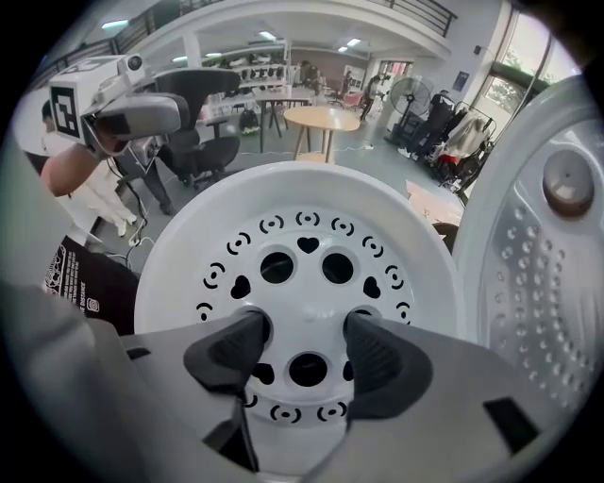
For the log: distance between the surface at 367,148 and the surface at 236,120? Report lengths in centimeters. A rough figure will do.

about 275 cm

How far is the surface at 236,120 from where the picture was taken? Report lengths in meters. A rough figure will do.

about 2.20 m

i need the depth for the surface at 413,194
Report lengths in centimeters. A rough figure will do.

about 193 cm

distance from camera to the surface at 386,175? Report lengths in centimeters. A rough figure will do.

about 208 cm

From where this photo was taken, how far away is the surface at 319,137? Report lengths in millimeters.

about 2373 mm

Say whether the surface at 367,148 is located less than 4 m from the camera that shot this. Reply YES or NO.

YES

